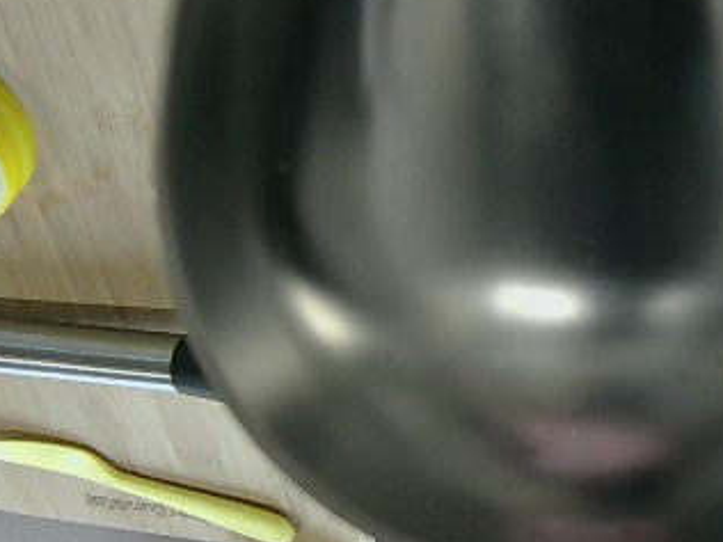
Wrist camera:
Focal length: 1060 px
Q: distance between the spot at x=21, y=152 and the spot at x=35, y=291, in inches?
3.3
Q: distance between the spot at x=335, y=538 and the spot at x=83, y=529, in inches?
6.8
Q: distance between the spot at x=51, y=371 and the spot at x=17, y=451, in inches?
4.0
Depth to the spot at x=335, y=538, please. In inches, please.
20.7
Along the viewing direction, how far away is the spot at x=83, y=529, in inches?
24.4
